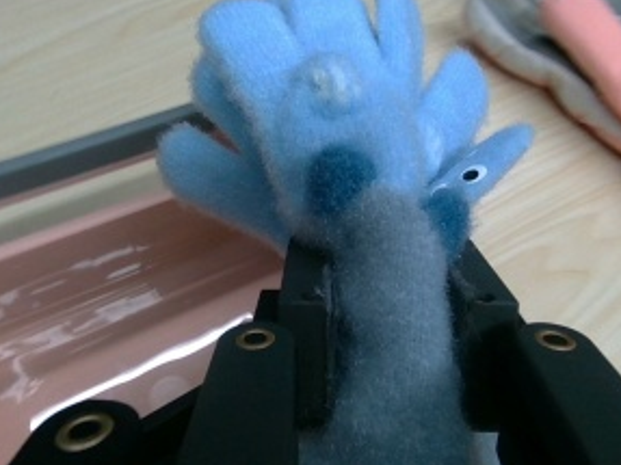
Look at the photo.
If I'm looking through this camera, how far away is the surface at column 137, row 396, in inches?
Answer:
roughly 7 inches
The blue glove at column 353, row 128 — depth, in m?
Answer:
roughly 0.09 meters
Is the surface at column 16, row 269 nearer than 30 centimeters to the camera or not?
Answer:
yes
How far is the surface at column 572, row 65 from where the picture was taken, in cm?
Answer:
roughly 25 centimeters
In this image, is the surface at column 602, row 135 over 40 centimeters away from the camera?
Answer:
no
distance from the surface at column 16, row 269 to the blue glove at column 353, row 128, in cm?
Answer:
roughly 13 centimeters
